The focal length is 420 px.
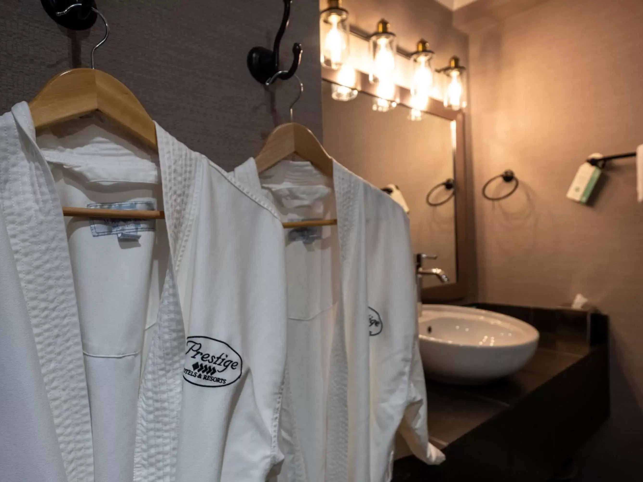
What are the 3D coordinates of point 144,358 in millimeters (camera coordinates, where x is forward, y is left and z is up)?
(601, 252, -167)

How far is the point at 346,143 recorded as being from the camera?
4.91 feet

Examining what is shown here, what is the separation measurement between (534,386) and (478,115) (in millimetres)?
1375

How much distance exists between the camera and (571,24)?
179 cm

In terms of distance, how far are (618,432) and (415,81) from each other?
5.52 ft

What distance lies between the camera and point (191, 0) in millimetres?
778

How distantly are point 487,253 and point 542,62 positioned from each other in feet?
2.97

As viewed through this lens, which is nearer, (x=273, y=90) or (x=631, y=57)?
(x=273, y=90)

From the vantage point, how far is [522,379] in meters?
1.29

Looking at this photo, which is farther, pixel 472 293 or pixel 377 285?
pixel 472 293

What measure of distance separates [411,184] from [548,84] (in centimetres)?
79

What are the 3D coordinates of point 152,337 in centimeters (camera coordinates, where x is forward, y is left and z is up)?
(60, 24, -14)

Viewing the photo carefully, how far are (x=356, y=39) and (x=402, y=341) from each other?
3.99 ft

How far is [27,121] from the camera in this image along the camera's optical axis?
47 centimetres

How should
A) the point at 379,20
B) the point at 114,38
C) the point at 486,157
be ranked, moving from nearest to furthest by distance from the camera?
the point at 114,38 < the point at 379,20 < the point at 486,157

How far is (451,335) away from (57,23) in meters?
1.42

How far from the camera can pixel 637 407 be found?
1.67 m

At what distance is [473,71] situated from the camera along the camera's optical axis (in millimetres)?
2091

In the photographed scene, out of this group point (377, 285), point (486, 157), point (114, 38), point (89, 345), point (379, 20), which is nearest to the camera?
point (89, 345)

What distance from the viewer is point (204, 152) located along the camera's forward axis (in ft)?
2.63

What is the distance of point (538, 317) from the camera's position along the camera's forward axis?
6.04 feet

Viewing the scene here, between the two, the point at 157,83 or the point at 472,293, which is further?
the point at 472,293

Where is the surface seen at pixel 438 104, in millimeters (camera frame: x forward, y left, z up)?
(1920, -540, 627)
